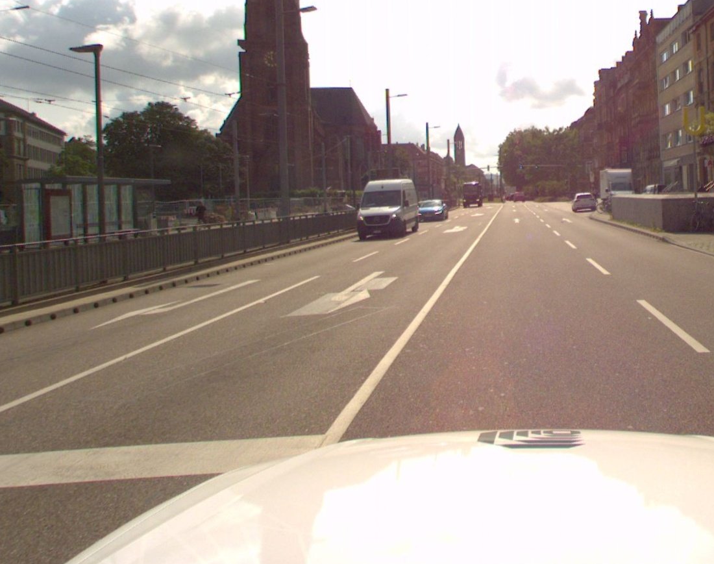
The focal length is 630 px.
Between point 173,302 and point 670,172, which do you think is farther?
point 670,172

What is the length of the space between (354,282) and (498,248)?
22.9 ft

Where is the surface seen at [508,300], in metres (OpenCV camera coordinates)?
(2.26, 0.29, 9.13)

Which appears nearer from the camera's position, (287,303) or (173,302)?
(287,303)

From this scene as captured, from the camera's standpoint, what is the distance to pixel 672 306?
782 cm

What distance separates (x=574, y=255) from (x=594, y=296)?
263 inches

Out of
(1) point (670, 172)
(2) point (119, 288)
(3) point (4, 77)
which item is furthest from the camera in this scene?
(1) point (670, 172)

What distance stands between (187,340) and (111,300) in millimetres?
4986

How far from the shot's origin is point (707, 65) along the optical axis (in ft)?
145

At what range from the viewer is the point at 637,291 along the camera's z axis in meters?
9.28

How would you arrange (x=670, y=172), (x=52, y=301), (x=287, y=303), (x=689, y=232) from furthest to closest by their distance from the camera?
(x=670, y=172) > (x=689, y=232) > (x=52, y=301) > (x=287, y=303)

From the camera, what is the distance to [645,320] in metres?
7.12

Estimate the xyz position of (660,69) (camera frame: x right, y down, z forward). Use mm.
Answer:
(31760, -21839, 58886)

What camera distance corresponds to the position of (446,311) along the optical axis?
858 centimetres

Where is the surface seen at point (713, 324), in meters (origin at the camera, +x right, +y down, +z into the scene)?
(4.09, 0.56, 6.64)

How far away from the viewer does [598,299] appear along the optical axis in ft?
28.4

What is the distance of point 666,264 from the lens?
41.1 ft

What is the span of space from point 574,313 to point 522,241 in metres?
13.6

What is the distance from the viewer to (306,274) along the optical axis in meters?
15.4

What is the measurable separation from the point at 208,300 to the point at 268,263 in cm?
748

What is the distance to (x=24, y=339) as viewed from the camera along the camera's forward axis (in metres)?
10.1

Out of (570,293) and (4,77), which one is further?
(4,77)

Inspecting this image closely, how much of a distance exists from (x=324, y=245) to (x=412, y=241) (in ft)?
11.0
